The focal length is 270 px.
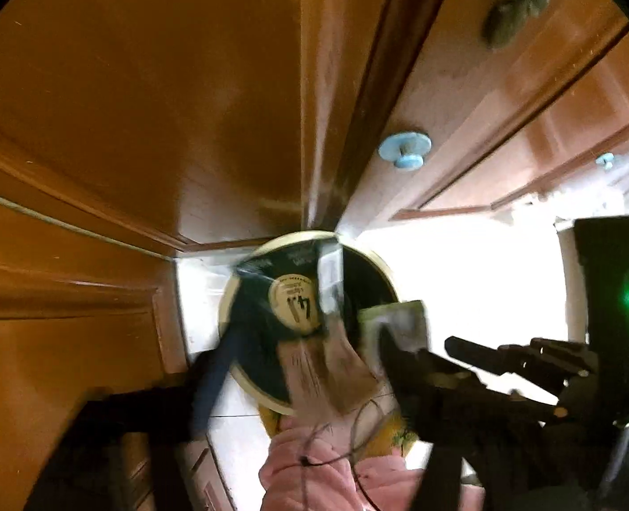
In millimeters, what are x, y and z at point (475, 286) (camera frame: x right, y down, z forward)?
(462, 89, 690)

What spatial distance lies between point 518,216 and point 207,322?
3.271 ft

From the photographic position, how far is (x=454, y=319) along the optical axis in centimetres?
67.5

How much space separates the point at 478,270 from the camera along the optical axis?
69.6 cm

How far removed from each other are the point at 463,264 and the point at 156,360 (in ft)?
2.59

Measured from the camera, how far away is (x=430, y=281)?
2.234ft

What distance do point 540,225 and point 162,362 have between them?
47.07 inches

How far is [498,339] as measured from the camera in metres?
0.68

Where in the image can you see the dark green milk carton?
(293,308)

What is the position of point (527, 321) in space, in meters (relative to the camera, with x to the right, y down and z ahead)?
(0.709, 0.216, 0.692)

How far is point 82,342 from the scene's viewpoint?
24.7 cm

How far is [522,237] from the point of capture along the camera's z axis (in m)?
0.72

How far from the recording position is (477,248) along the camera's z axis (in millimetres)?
702

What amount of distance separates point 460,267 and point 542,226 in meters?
0.44

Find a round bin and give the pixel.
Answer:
(226, 303)

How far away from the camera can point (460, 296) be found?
26.91 inches
